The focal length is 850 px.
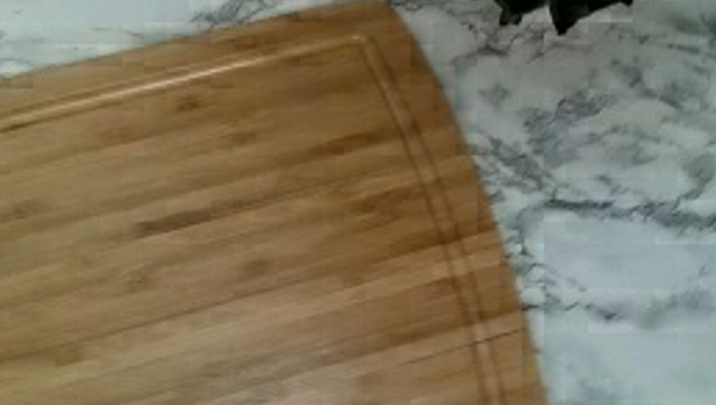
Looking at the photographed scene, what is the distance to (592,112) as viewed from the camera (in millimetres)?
405

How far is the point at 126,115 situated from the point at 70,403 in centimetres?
12.4

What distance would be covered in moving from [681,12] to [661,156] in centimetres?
7.6

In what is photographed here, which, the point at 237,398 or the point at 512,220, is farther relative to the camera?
the point at 512,220

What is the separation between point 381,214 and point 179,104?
0.104 metres

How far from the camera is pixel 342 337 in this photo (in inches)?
14.28

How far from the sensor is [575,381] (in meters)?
0.376

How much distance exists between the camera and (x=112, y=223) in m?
0.373

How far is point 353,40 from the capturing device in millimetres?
392

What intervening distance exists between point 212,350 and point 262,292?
0.031 metres

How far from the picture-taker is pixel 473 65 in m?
0.410

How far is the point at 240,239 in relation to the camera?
14.64 inches

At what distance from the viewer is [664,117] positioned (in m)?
0.404

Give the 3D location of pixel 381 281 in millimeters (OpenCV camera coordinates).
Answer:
(10, 34, 368)

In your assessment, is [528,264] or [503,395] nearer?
[503,395]

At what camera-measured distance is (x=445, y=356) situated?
361mm

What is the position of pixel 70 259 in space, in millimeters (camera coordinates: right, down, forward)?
(-121, 24, 369)

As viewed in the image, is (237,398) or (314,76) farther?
(314,76)

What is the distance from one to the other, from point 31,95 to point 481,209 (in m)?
0.206

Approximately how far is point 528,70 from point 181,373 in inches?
8.30

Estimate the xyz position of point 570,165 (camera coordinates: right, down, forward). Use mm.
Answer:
(100, -18, 399)
